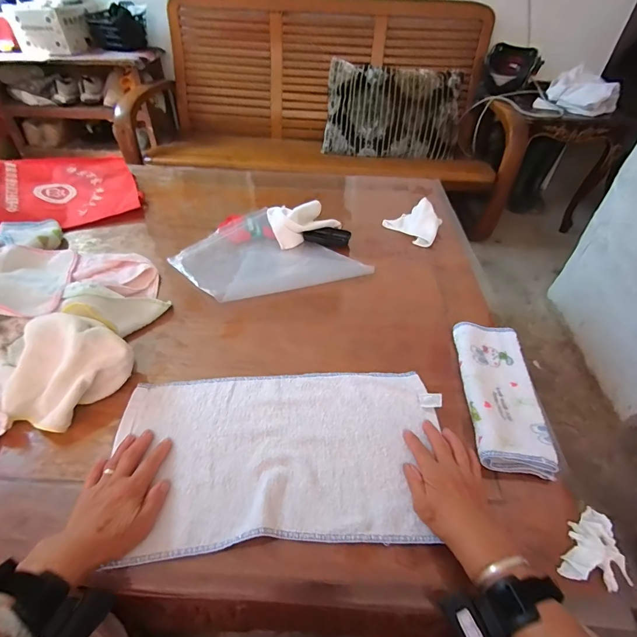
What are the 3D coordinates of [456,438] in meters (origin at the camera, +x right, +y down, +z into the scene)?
(0.193, 0.168, 0.502)

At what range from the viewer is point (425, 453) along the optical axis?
482mm

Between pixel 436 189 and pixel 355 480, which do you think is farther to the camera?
pixel 436 189

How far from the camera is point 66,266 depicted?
710 millimetres

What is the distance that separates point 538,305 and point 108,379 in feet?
5.020

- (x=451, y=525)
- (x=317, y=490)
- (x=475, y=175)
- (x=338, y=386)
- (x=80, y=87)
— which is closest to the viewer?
(x=451, y=525)

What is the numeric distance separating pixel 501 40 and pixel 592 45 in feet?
1.237

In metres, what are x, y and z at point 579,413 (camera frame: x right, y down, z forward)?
(0.812, 0.295, 1.118)

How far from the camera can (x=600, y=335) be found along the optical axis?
3.797 feet

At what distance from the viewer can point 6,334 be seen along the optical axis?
57.2 cm

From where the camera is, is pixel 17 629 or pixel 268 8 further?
pixel 268 8

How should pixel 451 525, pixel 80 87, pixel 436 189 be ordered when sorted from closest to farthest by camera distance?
pixel 451 525 → pixel 436 189 → pixel 80 87

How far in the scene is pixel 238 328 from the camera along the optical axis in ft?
2.170

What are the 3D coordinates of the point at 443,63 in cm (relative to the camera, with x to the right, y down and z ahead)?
(56.4, -115.5, 162.7)

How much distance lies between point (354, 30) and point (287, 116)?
1.553ft

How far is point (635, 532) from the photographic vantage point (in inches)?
36.58

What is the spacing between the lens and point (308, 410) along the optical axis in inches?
21.12

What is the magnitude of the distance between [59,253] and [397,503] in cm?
79.8

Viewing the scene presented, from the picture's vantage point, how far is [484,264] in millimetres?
1593

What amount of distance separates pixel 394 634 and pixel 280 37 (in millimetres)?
2110

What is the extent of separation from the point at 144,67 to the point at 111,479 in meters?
1.832

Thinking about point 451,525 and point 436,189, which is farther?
point 436,189

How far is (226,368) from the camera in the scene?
61.1cm
